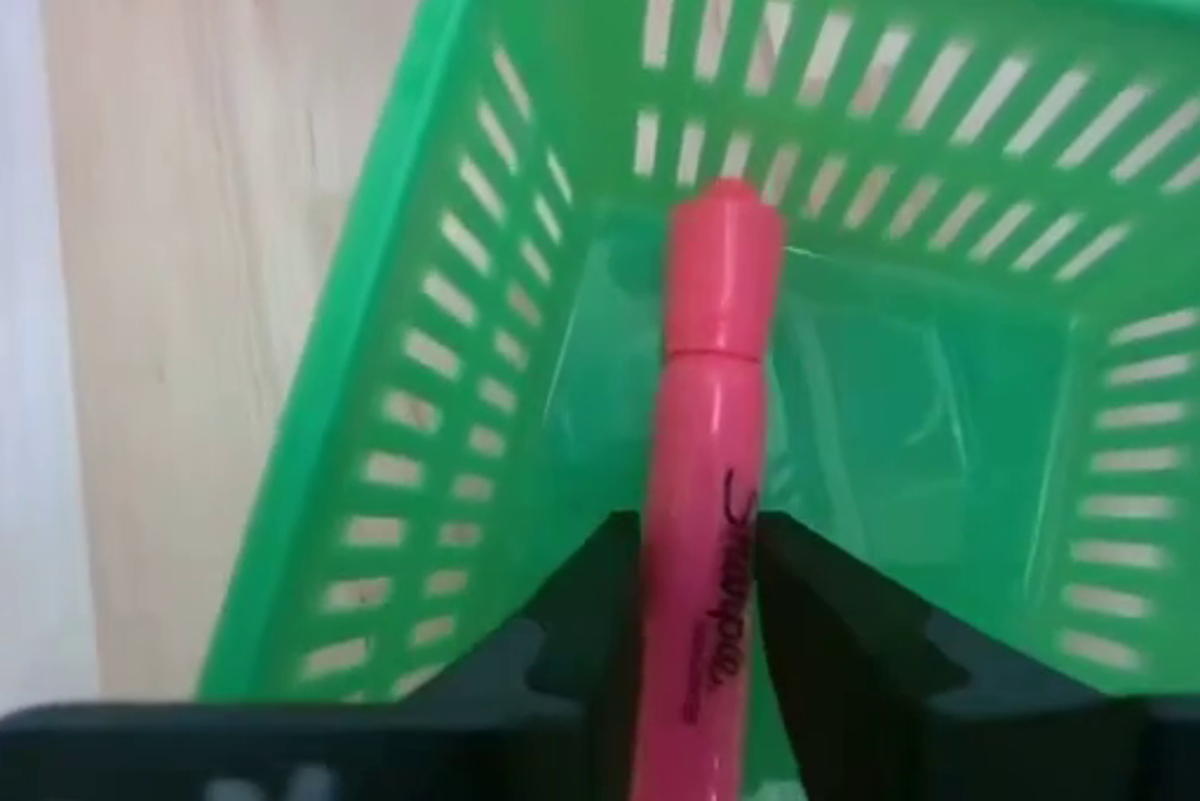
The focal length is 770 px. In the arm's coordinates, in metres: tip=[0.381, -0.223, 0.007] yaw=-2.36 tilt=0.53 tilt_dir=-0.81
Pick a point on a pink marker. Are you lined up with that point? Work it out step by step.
Pink marker: pixel (717, 452)
Where the gripper would land: (697, 535)
Error right in the picture ≈ 0.001 m
Error up in the picture ≈ 0.010 m
Picture right, in the arm's axes = (cos(yaw), sin(yaw)) = (cos(-2.36), sin(-2.36)) = (-0.710, -0.704)
Picture up, in the arm's axes = (-sin(yaw), cos(yaw)) = (0.704, -0.710)
Move = error right × picture right + error up × picture up = 0.001 × (-0.710, -0.704) + 0.010 × (0.704, -0.710) = (0.006, -0.008) m
Goal = tip + move = (0.381, -0.223) + (0.006, -0.008) = (0.387, -0.231) m
Distance to move = √(0.006² + (-0.008)²) = 0.010 m
Lined up (within 0.02 m)? 0.010 < 0.02, so yes
